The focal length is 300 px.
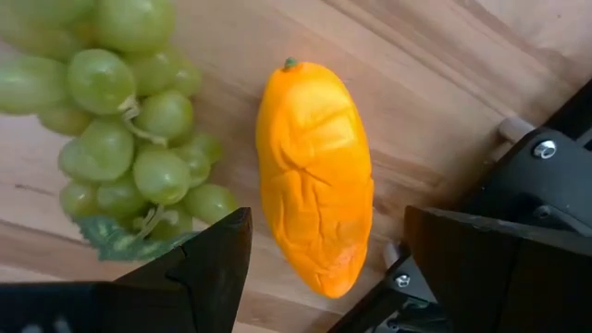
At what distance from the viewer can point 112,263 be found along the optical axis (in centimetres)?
20.3

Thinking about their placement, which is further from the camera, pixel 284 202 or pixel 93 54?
pixel 284 202

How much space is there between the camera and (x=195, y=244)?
0.074 m

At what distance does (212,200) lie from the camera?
0.423ft

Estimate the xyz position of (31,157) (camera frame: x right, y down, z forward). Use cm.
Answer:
(-14.3, -0.5, 15.7)

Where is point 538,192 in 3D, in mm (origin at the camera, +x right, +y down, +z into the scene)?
(119, 13, 149)

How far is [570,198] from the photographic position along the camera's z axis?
5.87 inches

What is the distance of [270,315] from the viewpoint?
245 mm

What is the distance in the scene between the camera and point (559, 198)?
0.149 meters

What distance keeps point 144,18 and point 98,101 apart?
28 millimetres

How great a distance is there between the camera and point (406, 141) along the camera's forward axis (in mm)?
163

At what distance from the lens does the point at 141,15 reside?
3.33 inches

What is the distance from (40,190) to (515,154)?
0.253 meters

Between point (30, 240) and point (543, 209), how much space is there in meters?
0.301

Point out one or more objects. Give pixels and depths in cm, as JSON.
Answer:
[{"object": "orange toy mango", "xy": [314, 176], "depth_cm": 11.2}, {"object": "green grapes", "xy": [130, 121], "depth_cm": 10.2}]

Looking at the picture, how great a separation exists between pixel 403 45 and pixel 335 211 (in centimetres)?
8.2

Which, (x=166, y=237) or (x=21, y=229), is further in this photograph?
(x=21, y=229)

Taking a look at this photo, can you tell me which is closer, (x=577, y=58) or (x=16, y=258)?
(x=577, y=58)
